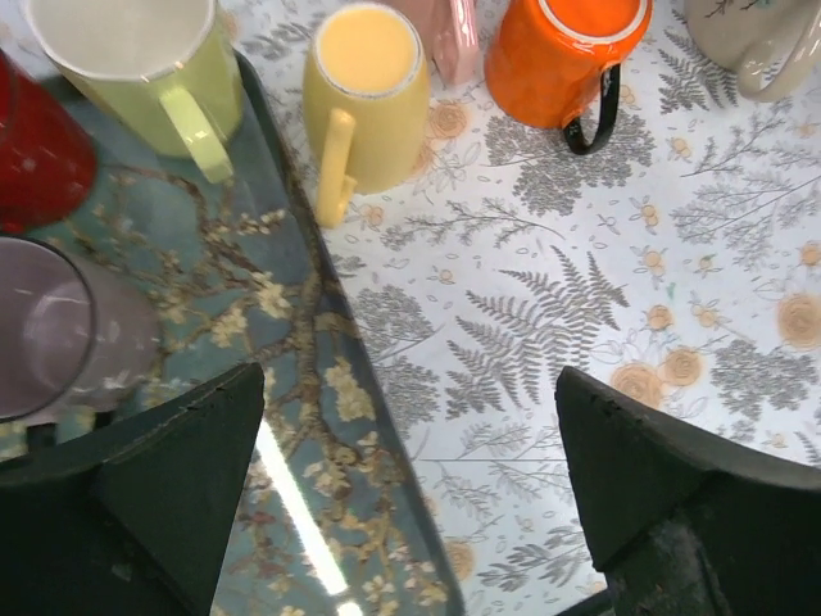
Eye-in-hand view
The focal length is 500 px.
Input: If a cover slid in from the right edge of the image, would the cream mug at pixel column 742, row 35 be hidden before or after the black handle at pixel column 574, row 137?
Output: before
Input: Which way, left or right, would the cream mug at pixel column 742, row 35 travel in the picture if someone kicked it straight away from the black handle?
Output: right
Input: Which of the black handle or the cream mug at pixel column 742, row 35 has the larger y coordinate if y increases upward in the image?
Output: the cream mug
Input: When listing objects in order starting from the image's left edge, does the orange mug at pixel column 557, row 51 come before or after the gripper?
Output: after
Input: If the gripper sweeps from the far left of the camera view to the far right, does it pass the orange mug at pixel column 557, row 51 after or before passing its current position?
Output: after
